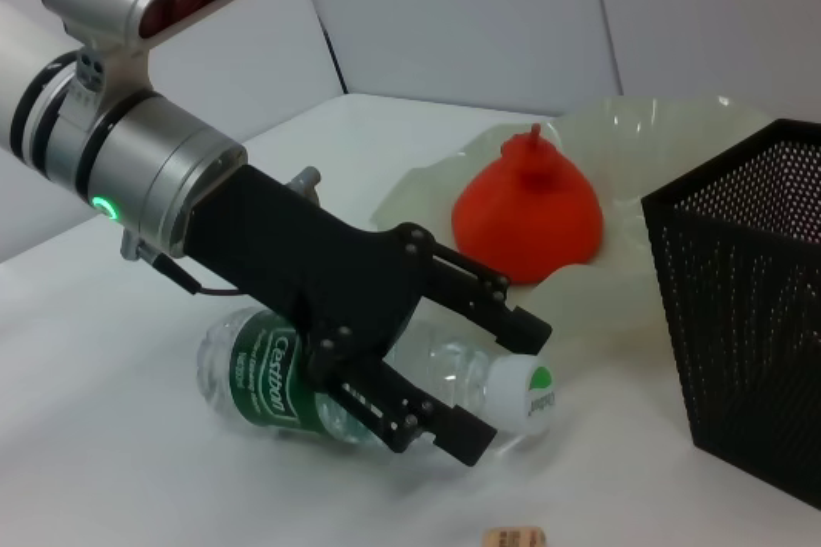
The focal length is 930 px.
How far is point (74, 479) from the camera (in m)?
0.505
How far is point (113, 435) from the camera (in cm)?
53.4
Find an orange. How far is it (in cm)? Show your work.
Pixel: (530, 202)
Opposite edges: (483, 170), (568, 264)
Apparent size = √((568 − 483)² + (264 − 170)²) = 127 px
Actual size ≈ 7.4 cm
Distance = focal length × actual size ÷ apparent size = 930 × 7.4 ÷ 127 = 54.2 cm
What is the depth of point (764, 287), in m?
0.296
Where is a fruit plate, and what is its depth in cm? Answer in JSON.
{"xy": [675, 145], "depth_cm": 55.3}
